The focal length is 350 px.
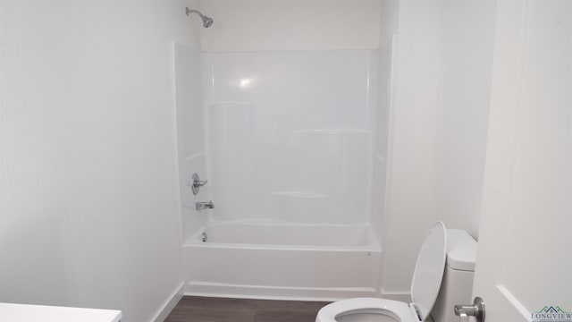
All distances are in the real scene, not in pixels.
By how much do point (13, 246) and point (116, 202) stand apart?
632 millimetres

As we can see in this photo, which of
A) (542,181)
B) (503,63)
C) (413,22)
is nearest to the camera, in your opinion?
(542,181)

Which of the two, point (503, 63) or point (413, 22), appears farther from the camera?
point (413, 22)

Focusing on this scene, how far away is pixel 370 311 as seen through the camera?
1.73 metres

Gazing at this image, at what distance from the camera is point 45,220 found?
1306 millimetres

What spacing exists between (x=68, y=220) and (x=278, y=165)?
1.96 metres

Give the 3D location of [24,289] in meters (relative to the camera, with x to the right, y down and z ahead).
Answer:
(-0.92, 0.45, 1.21)

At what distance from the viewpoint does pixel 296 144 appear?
316 cm

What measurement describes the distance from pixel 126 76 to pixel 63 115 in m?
0.56

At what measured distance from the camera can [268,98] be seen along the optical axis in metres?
3.14

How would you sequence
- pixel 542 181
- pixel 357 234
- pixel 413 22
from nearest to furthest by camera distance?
pixel 542 181, pixel 413 22, pixel 357 234

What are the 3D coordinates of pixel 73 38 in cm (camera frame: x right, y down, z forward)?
(-90, -52, 146)

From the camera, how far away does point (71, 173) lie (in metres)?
1.45

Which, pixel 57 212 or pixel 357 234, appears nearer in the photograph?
pixel 57 212

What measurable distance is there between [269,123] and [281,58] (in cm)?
59

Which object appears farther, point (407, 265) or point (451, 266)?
point (407, 265)

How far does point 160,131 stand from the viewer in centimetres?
231

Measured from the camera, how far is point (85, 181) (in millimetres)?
1545

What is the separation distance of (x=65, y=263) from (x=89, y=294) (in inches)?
9.9

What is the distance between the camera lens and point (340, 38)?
304 centimetres

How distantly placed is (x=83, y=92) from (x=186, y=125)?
3.93 feet

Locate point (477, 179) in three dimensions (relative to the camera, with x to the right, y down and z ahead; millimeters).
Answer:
(944, 90, 1699)

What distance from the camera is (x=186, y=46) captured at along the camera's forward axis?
2.74 meters
